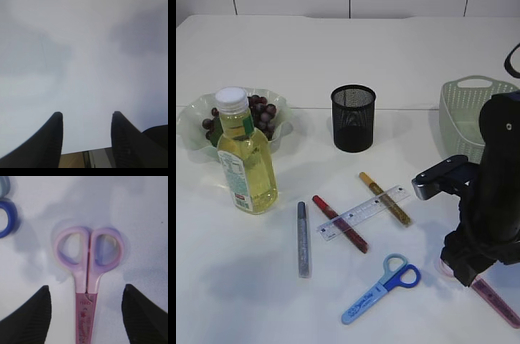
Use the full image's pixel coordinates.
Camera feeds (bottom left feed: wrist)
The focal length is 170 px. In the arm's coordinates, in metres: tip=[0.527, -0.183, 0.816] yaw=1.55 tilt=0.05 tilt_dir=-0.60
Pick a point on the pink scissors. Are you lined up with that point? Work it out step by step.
Pink scissors: at (87, 270)
Going straight down, the gripper lands at: (86, 275)
Offset right in the picture ≈ 0.001 m
Offset up in the picture ≈ 0.003 m
Picture right, in the arm's axes = (cos(yaw), sin(yaw)) = (cos(1.55), sin(1.55)) = (0.021, 1.000)
Picture up, in the arm's axes = (-sin(yaw), cos(yaw)) = (-1.000, 0.021)
Move = offset right × picture right + offset up × picture up = 0.001 × (0.021, 1.000) + 0.003 × (-1.000, 0.021) = (-0.003, 0.001) m
Target = tip + move = (0.527, -0.183) + (-0.003, 0.001) = (0.524, -0.182) m
Length of the move = √((-0.003)² + 0.001²) = 0.003 m
Lined up (within 0.02 m)? 0.003 < 0.02, so yes
